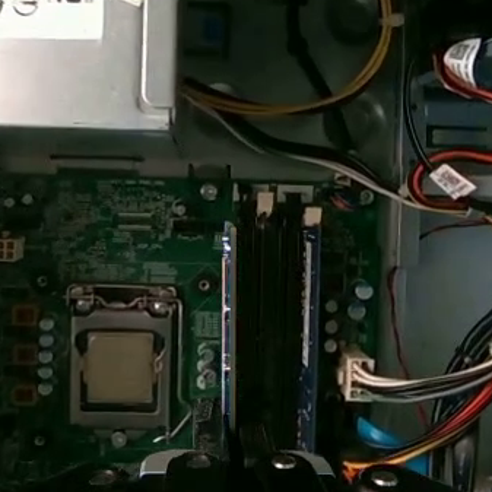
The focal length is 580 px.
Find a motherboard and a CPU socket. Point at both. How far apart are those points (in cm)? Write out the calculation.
Motherboard: at (44, 326), depth ≈ 25.9 cm
CPU socket: at (123, 356), depth ≈ 26.2 cm
Gap in the image plane ≈ 3.8 cm
Depth gap = 26.2 - 25.9 = 0.3 cm
Distance = √(gap in the image plane² + depth gap²) = √(3.8² + 0.3²) = 3.8 cm
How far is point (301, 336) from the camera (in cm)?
25.5
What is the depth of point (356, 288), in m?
0.261
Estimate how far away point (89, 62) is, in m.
0.125
